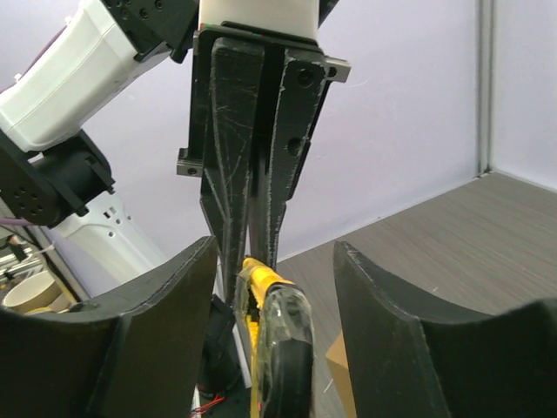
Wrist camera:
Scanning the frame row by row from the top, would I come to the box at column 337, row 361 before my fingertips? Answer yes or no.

No.

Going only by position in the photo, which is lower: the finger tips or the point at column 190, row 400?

The point at column 190, row 400.

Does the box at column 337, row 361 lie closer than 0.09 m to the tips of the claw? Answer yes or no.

No.

